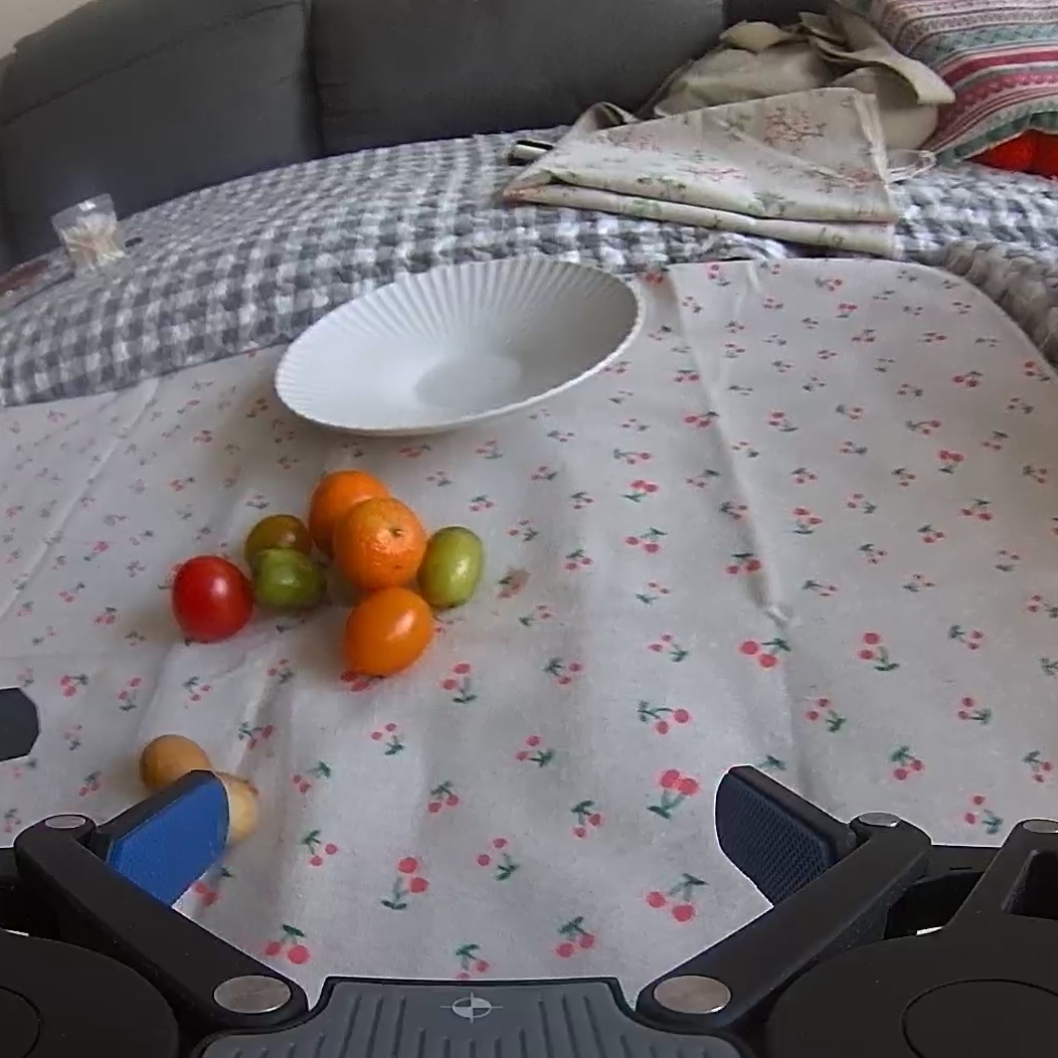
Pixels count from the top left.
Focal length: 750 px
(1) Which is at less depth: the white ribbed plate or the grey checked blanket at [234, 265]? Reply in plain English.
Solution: Between the white ribbed plate and the grey checked blanket at [234, 265], the lens is nearest to the white ribbed plate.
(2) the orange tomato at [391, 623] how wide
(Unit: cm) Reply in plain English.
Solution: The real-world width of the orange tomato at [391, 623] is close to 3.4 cm.
